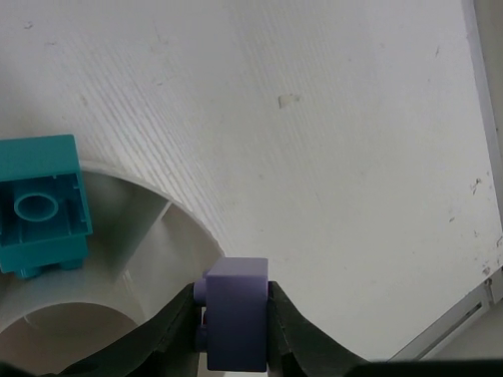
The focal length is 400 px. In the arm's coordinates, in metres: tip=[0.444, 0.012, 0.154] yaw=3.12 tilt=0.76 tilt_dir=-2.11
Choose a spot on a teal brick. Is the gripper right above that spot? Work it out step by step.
Teal brick: pixel (30, 202)
Going straight down, the gripper lands at: (158, 231)
Offset right in the picture ≈ -0.065 m
Offset up in the picture ≈ 0.036 m
Picture right, in the arm's axes = (cos(yaw), sin(yaw)) = (cos(3.12), sin(3.12)) = (-1.000, 0.022)
Picture up, in the arm's axes = (-sin(yaw), cos(yaw)) = (-0.022, -1.000)
Move = offset right × picture right + offset up × picture up = -0.065 × (-1.000, 0.022) + 0.036 × (-0.022, -1.000) = (0.064, -0.037) m
New position = tip + move = (0.444, 0.012) + (0.064, -0.037) = (0.508, -0.025) m
Distance to move = √(0.064² + (-0.037)²) = 0.074 m
Lined up (within 0.02 m)? 0.074 ≥ 0.02, so no
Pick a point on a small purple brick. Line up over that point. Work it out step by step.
Small purple brick: pixel (236, 317)
Going straight down, the gripper lands at: (158, 231)
Offset right in the picture ≈ -0.009 m, ignoring height (the point only appears right of the landing spot because of the viewpoint)
Offset up in the picture ≈ 0.002 m
Picture right, in the arm's axes = (cos(yaw), sin(yaw)) = (cos(3.12), sin(3.12)) = (-1.000, 0.022)
Picture up, in the arm's axes = (-sin(yaw), cos(yaw)) = (-0.022, -1.000)
Move = offset right × picture right + offset up × picture up = -0.009 × (-1.000, 0.022) + 0.002 × (-0.022, -1.000) = (0.009, -0.002) m
New position = tip + move = (0.444, 0.012) + (0.009, -0.002) = (0.453, 0.010) m
Distance to move = √(0.009² + (-0.002)²) = 0.009 m
Lined up to begin with (within 0.02 m)? 0.009 < 0.02, so yes
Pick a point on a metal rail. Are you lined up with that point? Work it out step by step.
Metal rail: pixel (485, 289)
Going straight down, the gripper lands at: (158, 231)
Offset right in the picture ≈ 0.370 m
Offset up in the picture ≈ -0.108 m
Picture right, in the arm's axes = (cos(yaw), sin(yaw)) = (cos(3.12), sin(3.12)) = (-1.000, 0.022)
Picture up, in the arm's axes = (-sin(yaw), cos(yaw)) = (-0.022, -1.000)
Move = offset right × picture right + offset up × picture up = 0.370 × (-1.000, 0.022) + (-0.108) × (-0.022, -1.000) = (-0.368, 0.116) m
New position = tip + move = (0.444, 0.012) + (-0.368, 0.116) = (0.076, 0.128) m
Distance to move = √((-0.368)² + 0.116²) = 0.386 m
Lined up (within 0.02 m)? 0.386 ≥ 0.02, so no
